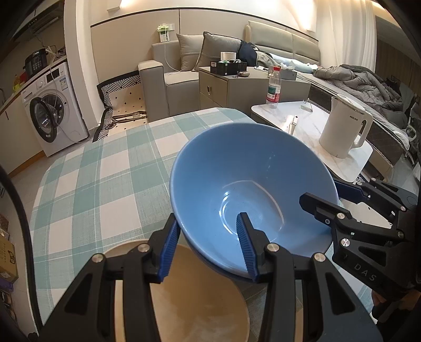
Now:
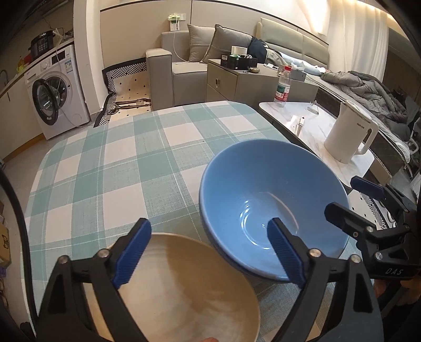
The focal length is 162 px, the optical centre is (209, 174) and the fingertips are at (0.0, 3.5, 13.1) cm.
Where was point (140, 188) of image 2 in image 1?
[134, 199]
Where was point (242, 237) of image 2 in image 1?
[224, 232]
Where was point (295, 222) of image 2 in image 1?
[280, 215]
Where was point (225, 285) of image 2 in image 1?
[212, 289]
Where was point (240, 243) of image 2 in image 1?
[220, 240]
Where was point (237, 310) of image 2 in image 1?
[226, 314]
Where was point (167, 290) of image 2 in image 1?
[157, 295]
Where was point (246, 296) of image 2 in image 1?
[234, 300]
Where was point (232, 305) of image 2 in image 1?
[220, 309]
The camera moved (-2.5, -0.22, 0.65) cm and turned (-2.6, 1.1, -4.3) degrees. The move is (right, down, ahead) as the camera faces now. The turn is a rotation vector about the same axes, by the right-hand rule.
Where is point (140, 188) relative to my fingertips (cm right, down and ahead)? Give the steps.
Same point in image 1: (134, 199)
Lens distortion: too large to triangulate
Estimated depth ≈ 25.7 cm
Right of the camera ≈ -11.7 cm
Down from the camera ≈ 2.4 cm
Offset = (right, down, depth) - fingertips = (-11.7, 2.4, 25.7) - (0.0, 3.5, 13.1) = (-11.7, -1.1, 12.6) cm
Would closing now pinch that exact spot? no
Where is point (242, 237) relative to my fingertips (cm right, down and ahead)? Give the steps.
Same point in image 1: (224, 232)
Lens distortion: too large to triangulate
Estimated depth ≈ 17.6 cm
Right of the camera ≈ 3.9 cm
Down from the camera ≈ 7.3 cm
Offset = (right, down, depth) - fingertips = (3.9, 7.3, 17.6) - (0.0, 3.5, 13.1) = (3.9, 3.8, 4.5) cm
Would closing now pinch that exact spot? no
